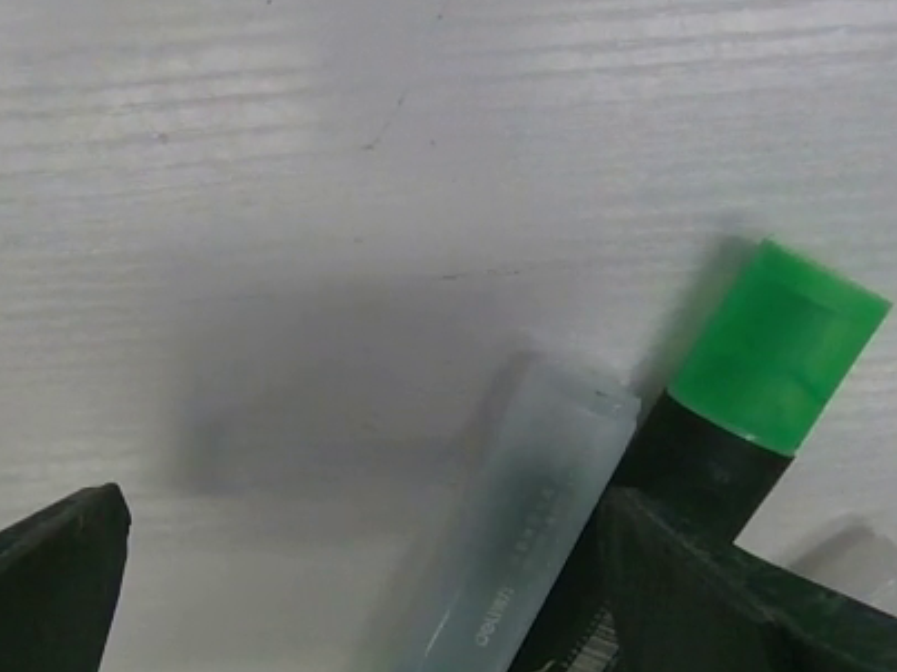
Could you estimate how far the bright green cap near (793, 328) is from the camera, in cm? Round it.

15 cm

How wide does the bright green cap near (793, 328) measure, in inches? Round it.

1 in

